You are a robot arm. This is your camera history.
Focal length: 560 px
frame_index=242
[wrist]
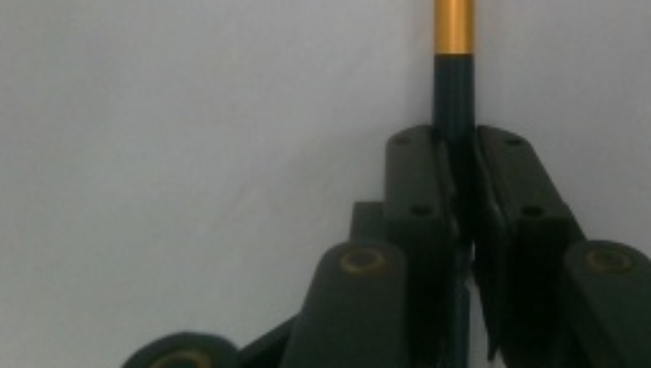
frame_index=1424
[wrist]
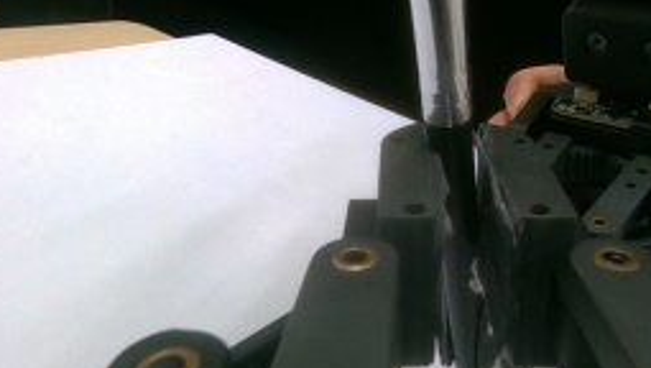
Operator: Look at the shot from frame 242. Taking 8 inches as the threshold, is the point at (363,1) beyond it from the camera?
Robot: no
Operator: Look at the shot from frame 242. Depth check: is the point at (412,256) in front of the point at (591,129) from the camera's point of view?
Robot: yes
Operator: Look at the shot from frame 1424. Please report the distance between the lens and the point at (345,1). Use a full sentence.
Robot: From the lens, the point at (345,1) is about 48.7 inches away.
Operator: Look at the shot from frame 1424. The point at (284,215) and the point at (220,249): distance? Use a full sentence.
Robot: Measured point to point, the point at (284,215) and the point at (220,249) are 2.0 inches apart.
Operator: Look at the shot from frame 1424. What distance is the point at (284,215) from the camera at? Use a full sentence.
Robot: Judging by eye, the point at (284,215) is 12.9 inches from the camera.
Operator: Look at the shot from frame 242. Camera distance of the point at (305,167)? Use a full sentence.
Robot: From where the picture was taken, the point at (305,167) is about 4.4 inches away.
